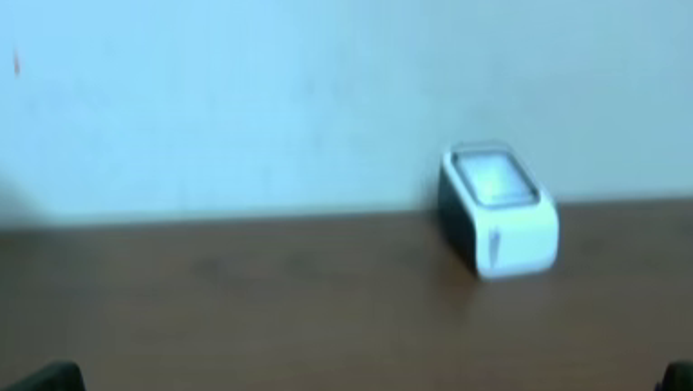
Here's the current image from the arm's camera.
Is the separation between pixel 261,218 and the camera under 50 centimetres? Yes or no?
No.

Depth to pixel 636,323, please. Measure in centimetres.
49.7 centimetres.

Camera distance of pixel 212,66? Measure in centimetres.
57.4 centimetres.

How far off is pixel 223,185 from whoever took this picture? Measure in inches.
24.7 inches.

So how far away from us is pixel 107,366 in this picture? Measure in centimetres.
43.0 centimetres.

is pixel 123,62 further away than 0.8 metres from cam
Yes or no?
No.

